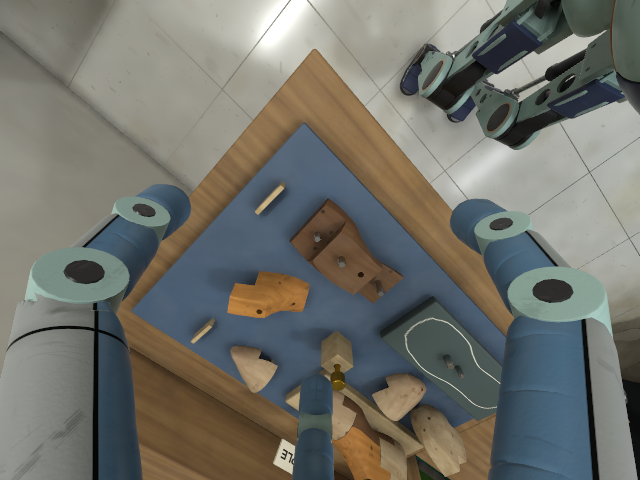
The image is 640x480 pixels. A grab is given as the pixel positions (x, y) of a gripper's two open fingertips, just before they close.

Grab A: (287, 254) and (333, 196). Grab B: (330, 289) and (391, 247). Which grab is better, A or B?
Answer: B

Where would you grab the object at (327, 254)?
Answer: [[324, 278], [374, 234]]

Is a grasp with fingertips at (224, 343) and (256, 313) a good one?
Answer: No

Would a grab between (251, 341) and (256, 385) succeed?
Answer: Yes

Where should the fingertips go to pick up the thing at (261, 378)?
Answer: [[235, 373], [266, 346]]

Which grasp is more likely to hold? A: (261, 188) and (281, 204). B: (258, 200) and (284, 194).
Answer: A

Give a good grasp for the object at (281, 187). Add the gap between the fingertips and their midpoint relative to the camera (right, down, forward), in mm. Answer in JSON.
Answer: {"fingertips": [[260, 187], [281, 206]], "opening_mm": 28, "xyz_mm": [-50, -44, 299]}

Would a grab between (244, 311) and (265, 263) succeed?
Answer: Yes

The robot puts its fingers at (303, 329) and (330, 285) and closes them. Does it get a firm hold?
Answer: No

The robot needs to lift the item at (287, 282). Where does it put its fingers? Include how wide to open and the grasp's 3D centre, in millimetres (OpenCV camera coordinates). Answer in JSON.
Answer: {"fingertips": [[262, 258], [276, 318]], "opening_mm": 86, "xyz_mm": [-58, 58, 340]}

